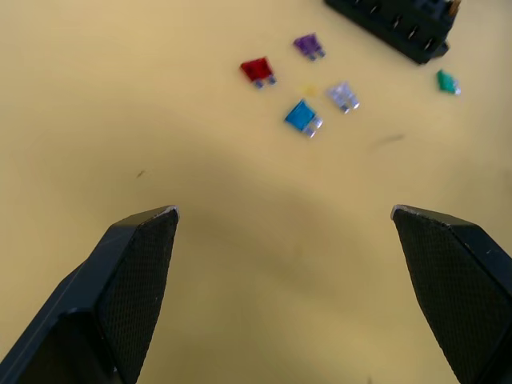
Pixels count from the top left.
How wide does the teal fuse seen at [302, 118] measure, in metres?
Approx. 0.019 meters.
